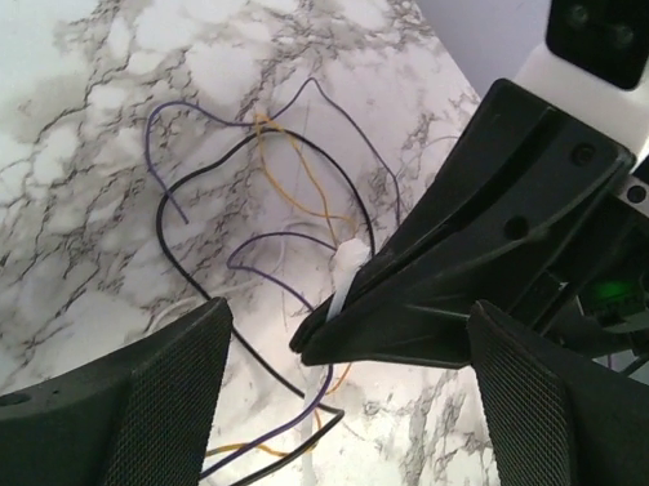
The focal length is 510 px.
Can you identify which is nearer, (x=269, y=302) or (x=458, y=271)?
(x=458, y=271)

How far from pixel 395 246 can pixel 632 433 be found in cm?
11.3

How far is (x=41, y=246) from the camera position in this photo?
211 mm

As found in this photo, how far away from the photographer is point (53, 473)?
0.066 m

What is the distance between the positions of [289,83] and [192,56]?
7.9 centimetres

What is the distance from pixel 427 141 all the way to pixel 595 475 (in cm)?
44.5

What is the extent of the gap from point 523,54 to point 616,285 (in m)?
0.523

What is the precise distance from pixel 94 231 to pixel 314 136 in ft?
0.601

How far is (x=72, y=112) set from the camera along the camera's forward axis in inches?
9.67

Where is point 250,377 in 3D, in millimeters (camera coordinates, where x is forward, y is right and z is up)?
(251, -36, -66)

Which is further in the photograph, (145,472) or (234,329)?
(234,329)

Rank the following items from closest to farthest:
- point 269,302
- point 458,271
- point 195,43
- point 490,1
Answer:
point 458,271, point 269,302, point 195,43, point 490,1

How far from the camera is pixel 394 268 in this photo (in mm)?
167

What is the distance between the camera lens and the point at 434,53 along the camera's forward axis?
59.9 cm

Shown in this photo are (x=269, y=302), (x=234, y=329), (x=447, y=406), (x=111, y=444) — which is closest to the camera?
(x=111, y=444)

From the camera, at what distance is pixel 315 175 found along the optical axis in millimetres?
350

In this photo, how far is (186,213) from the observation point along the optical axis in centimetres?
26.6

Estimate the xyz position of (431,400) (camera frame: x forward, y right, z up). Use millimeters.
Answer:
(335, 72, -106)

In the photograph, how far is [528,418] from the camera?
9.8 cm

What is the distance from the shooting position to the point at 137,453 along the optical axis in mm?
89

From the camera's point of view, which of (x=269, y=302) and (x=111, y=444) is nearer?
(x=111, y=444)

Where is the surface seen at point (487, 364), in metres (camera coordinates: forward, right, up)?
(0.129, 0.042, -0.032)

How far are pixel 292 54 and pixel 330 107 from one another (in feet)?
0.162
